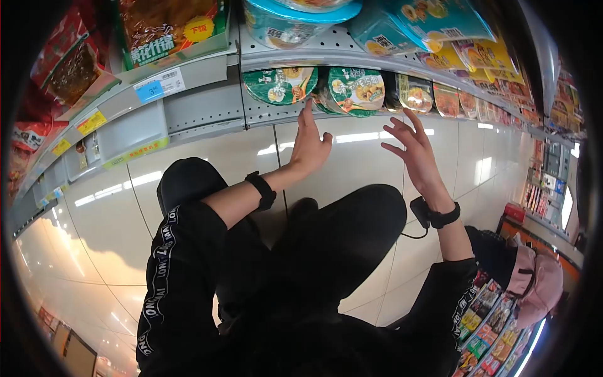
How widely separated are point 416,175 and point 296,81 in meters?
0.274

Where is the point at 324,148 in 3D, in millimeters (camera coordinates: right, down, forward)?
(50, -77, 369)

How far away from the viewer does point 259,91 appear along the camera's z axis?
0.955 ft

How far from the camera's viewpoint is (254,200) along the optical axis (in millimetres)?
316

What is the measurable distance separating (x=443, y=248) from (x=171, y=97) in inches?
29.49

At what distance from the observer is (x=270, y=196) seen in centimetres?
33.4

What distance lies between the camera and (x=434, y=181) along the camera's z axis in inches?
10.36

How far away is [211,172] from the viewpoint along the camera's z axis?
1.065ft

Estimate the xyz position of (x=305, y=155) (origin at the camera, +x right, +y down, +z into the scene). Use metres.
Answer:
(0.012, -0.061, 0.355)

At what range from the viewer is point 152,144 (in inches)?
14.59

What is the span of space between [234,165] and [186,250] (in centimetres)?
56.0

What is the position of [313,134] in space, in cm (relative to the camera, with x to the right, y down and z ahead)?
(2.8, -10.6, 36.6)

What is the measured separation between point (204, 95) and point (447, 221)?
641mm

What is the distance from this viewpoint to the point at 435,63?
245mm

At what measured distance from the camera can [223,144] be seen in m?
0.660

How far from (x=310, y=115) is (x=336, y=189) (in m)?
0.494

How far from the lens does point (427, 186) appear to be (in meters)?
0.281
